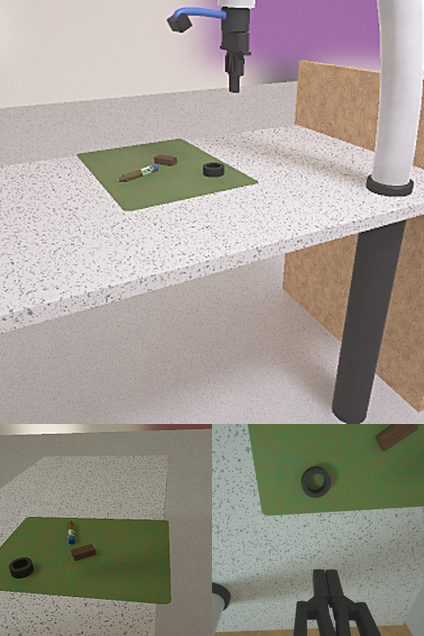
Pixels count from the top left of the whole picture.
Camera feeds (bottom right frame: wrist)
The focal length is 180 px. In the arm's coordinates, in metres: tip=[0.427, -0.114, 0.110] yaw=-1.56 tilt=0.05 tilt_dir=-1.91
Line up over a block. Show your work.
Block: at (394, 435)
Spot straight below the gripper: (307, 504)
Offset right in the image ~ 0.120 m
Offset up in the image ~ 0.113 m
Image right, in the arm's axes = (cos(yaw), sin(yaw)) = (cos(-1.56), sin(-1.56)) = (0.011, -1.000)
Image up, in the arm's axes = (-sin(yaw), cos(yaw)) = (1.000, 0.011)
Move = offset right * image right + offset up * image up = 0.120 * (0.011, -1.000) + 0.113 * (1.000, 0.011) = (0.114, -0.119) m
Target = tip + move = (0.427, -0.114) + (0.114, -0.119) = (0.541, -0.233) m
Length of the move = sqrt(0.114**2 + (-0.119)**2) = 0.165 m
Lined up before moving (within 0.02 m)? 0.165 >= 0.02, so no
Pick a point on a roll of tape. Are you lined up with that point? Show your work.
Roll of tape: at (322, 488)
Spot straight below the gripper: (307, 504)
Offset right in the image ~ 0.023 m
Offset up in the image ~ 0.034 m
Image right, in the arm's axes = (cos(yaw), sin(yaw)) = (cos(-1.56), sin(-1.56)) = (0.011, -1.000)
Image up, in the arm's axes = (-sin(yaw), cos(yaw)) = (1.000, 0.011)
Move = offset right * image right + offset up * image up = 0.023 * (0.011, -1.000) + 0.034 * (1.000, 0.011) = (0.034, -0.023) m
Target = tip + move = (0.427, -0.114) + (0.034, -0.023) = (0.461, -0.137) m
Length of the move = sqrt(0.034**2 + (-0.023)**2) = 0.041 m
Lined up (within 0.02 m)? 0.041 >= 0.02, so no
